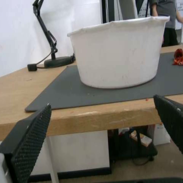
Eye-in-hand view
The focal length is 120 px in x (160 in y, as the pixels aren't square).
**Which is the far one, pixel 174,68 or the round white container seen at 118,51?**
Pixel 174,68.

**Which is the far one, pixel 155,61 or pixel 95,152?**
Pixel 95,152.

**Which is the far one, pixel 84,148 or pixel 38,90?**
Pixel 84,148.

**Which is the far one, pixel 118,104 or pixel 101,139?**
Pixel 101,139.

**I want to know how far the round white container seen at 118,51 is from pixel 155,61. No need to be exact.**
About 0.09 m.

